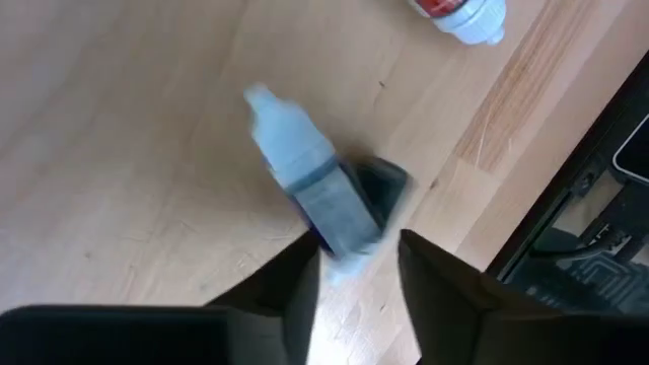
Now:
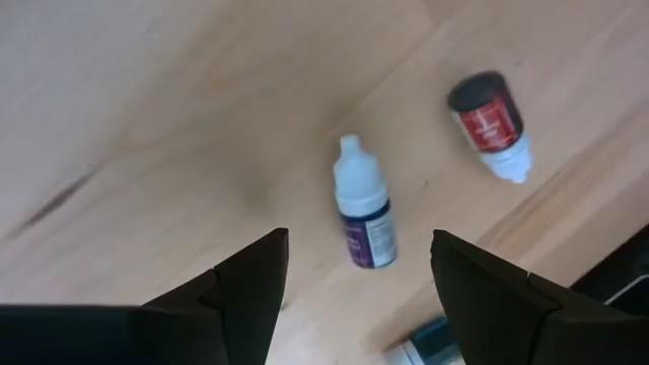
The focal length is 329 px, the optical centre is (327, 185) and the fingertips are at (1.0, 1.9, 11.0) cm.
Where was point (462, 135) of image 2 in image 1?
[407, 3]
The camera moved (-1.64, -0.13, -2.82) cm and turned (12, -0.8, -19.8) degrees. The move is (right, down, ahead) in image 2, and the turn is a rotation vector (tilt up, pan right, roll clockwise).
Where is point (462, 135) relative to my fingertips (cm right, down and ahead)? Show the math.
In image 1: (407, 3)
Lens distortion: small
Corrected for the turn = (407, 3) rotated by (-12, 0.8, 19.8) degrees = (447, 118)
Shift in y = 118 - 135 = -17 px
Pixels from centre = 118 - 185 = -67 px
Depth = (focal length · move down - pixels from centre · move ahead) / shift = (329 · (-0.13) - (-67) · (-2.82)) / (-17) = (-42.77 - 188.94) / (-17) = -231.71 / (-17) = 13.6 cm
Right of the camera = (x - centre x) · depth / focal length = (462 - 327) · 13.6 / 329 = 5.6 cm
Down from the camera = (y - centre y) · depth / focal length = (135 - 185) · 13.6 / 329 = -2.1 cm
From the fingertips = (right, down, depth) - fingertips = (5.6, -2.1, 13.6) - (1.0, 1.9, 11.0) = (4.6, -4.0, 2.6) cm
Between the fingers? no
